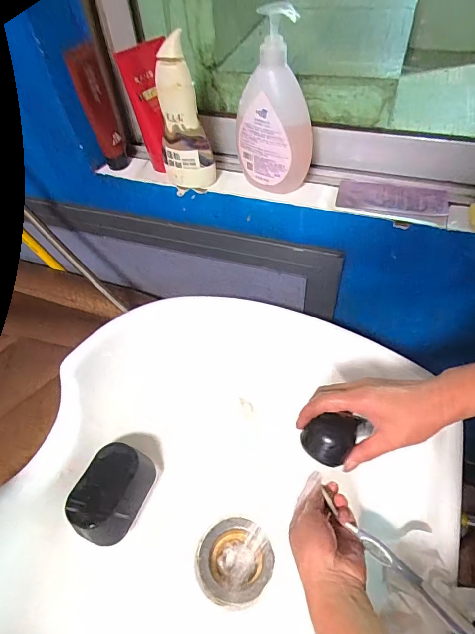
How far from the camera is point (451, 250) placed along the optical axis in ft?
1.635

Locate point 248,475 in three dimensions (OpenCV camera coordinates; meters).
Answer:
(0.017, 0.256, 0.631)

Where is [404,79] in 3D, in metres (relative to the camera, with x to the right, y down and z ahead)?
(0.435, -0.615, 1.015)

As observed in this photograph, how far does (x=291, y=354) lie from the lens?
0.616 m

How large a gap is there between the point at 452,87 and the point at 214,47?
2.736 ft

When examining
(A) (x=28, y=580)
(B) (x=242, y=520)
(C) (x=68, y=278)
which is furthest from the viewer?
(C) (x=68, y=278)

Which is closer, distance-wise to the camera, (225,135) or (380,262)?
(380,262)

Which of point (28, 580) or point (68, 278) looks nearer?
point (28, 580)

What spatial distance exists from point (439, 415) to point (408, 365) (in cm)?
18.9

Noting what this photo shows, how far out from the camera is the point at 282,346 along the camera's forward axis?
617 millimetres

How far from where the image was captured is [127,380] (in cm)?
61.0

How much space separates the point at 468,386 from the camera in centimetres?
33.7

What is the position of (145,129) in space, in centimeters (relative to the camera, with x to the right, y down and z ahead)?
(-13.4, -27.3, 56.9)

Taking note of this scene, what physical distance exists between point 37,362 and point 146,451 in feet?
0.855

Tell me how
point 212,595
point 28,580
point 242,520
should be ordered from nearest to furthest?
point 28,580 < point 212,595 < point 242,520

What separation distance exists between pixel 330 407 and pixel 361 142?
14.48 inches

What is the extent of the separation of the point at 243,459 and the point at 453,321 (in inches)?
15.28

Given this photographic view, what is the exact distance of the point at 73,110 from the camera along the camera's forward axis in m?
0.559

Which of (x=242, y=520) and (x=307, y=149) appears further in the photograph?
(x=242, y=520)

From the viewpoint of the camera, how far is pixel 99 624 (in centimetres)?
48.9

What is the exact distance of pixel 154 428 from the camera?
0.646 meters

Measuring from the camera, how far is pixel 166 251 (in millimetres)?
671

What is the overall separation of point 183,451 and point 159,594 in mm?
193
